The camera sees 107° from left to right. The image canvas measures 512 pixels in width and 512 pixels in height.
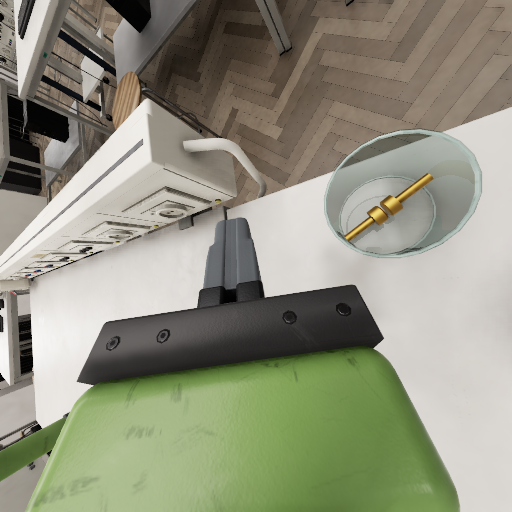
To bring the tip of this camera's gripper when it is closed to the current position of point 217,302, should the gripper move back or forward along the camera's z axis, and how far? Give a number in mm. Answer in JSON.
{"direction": "back", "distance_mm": 55}

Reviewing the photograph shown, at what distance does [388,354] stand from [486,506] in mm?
141

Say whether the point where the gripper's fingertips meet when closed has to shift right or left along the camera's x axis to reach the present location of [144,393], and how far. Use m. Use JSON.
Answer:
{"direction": "left", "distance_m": 0.018}

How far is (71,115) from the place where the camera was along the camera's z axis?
4.784 feet

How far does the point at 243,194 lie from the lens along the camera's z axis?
4.598ft

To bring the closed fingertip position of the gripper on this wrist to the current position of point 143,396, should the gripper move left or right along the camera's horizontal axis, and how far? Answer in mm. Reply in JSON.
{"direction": "left", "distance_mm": 18}

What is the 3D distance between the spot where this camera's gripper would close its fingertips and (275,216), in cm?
16.1

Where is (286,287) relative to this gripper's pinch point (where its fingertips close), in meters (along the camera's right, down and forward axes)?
(0.057, 0.057, 0.140)

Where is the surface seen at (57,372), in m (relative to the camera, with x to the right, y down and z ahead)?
(-0.926, 0.544, 0.869)

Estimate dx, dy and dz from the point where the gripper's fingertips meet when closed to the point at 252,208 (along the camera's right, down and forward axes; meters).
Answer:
(0.007, -0.065, 0.169)

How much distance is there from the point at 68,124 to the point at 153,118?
3.715 m

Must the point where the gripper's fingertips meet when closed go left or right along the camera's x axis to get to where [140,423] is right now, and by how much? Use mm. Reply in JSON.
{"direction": "left", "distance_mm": 16}

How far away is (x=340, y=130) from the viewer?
1050 millimetres

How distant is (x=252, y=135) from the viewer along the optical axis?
1.354 m

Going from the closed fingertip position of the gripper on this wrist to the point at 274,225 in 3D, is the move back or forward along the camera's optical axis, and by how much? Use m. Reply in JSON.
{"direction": "forward", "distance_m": 0.149}

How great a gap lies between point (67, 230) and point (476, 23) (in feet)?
5.346

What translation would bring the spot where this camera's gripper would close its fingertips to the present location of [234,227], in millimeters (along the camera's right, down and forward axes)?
(0, -6, -21)

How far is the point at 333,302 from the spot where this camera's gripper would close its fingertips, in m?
0.082

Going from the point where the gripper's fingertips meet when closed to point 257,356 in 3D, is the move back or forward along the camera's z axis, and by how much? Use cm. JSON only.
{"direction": "back", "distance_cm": 7.5}

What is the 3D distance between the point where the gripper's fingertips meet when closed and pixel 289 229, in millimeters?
152
